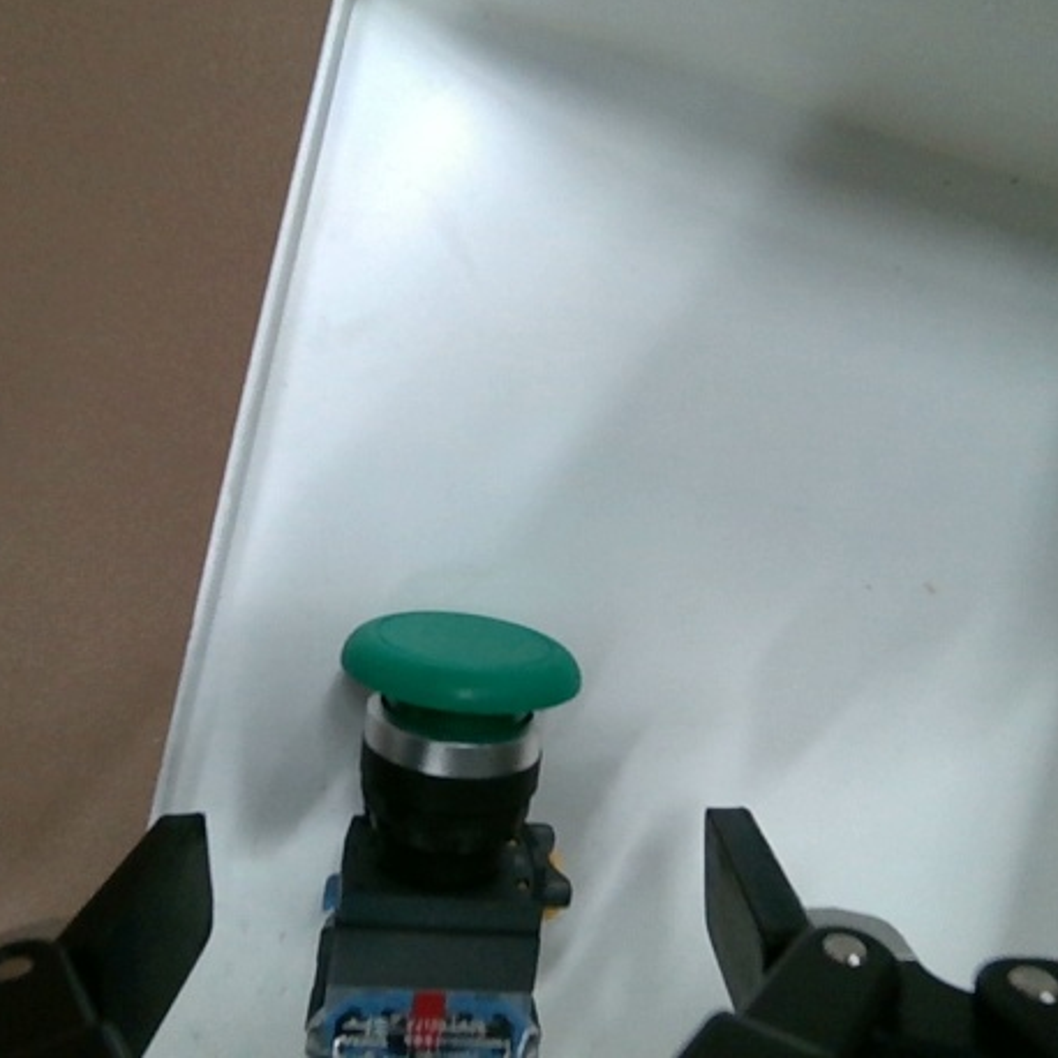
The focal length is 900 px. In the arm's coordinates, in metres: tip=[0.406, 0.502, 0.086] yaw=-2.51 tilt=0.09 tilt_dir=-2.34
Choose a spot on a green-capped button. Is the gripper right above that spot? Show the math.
Green-capped button: pixel (458, 749)
Where the gripper would land: (453, 774)
Offset right in the picture ≈ 0.001 m
Offset up in the picture ≈ 0.005 m
Picture right, in the arm's axes = (cos(yaw), sin(yaw)) = (cos(-2.51), sin(-2.51)) = (-0.807, -0.590)
Picture up, in the arm's axes = (-sin(yaw), cos(yaw)) = (0.590, -0.807)
Move = offset right × picture right + offset up × picture up = 0.001 × (-0.807, -0.590) + 0.005 × (0.590, -0.807) = (0.002, -0.005) m
Goal = tip + move = (0.406, 0.502) + (0.002, -0.005) = (0.408, 0.497) m
Distance to move = √(0.002² + (-0.005)²) = 0.005 m
Lined up (within 0.02 m)? 0.005 < 0.02, so yes
